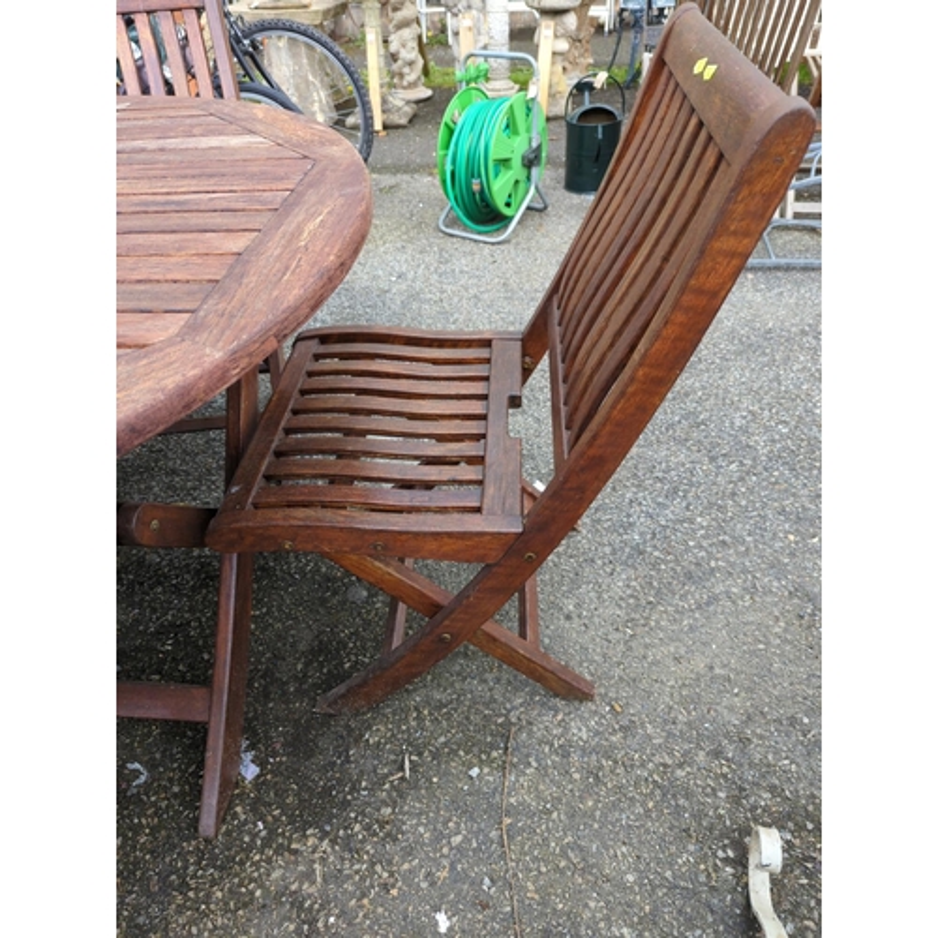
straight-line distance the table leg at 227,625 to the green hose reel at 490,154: 1.9 m.
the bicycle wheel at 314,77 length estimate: 0.6 m.
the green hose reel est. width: 0.3 m.
